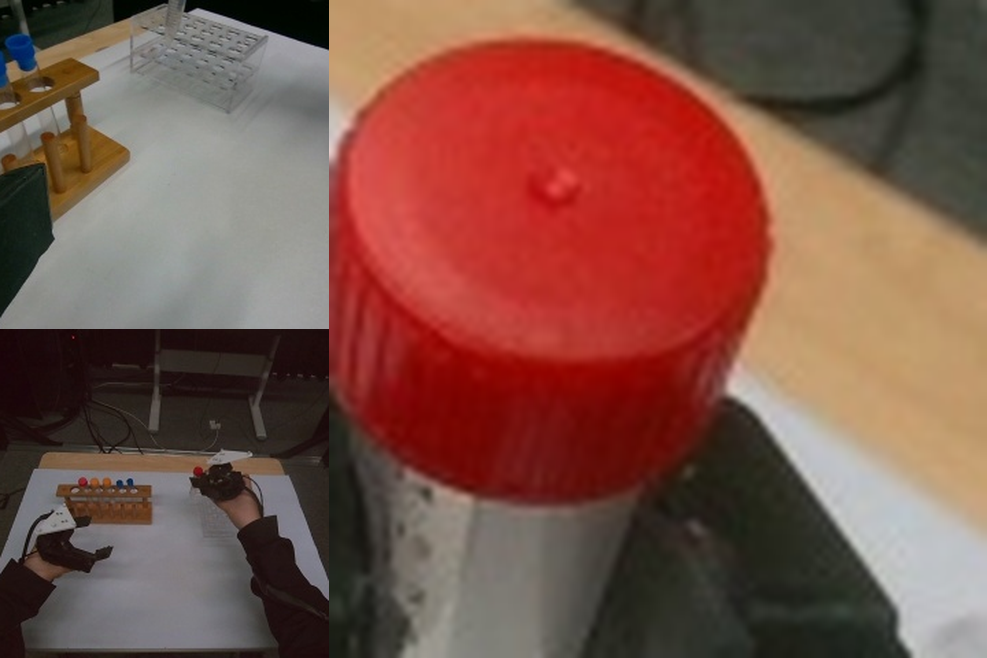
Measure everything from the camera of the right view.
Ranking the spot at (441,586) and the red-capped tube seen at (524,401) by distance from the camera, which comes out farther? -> The spot at (441,586).
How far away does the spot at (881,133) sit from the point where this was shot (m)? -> 1.393 m.
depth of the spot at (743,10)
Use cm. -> 147.1 cm.
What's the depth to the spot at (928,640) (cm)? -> 29.3 cm.
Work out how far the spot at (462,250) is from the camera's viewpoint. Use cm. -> 5.7 cm.
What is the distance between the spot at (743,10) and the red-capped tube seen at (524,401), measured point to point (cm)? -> 144.8 cm.
